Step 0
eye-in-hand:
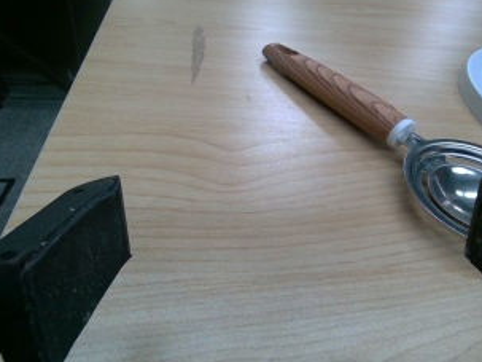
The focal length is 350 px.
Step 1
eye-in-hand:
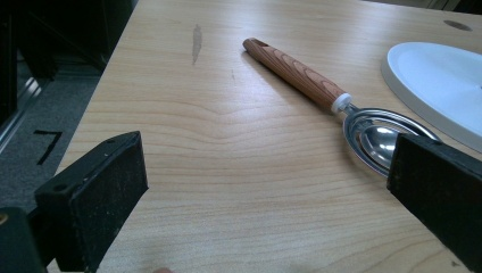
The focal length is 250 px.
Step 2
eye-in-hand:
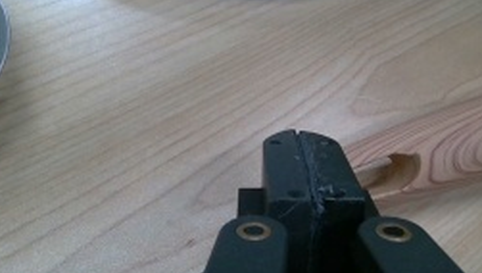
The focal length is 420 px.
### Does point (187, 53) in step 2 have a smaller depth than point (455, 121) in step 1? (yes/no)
Yes.

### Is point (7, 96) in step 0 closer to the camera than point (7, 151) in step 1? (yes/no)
No.

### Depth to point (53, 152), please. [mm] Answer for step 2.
116

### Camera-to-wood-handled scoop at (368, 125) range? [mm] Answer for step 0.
190

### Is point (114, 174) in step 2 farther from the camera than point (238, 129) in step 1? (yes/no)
No.

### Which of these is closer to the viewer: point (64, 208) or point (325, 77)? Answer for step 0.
point (64, 208)

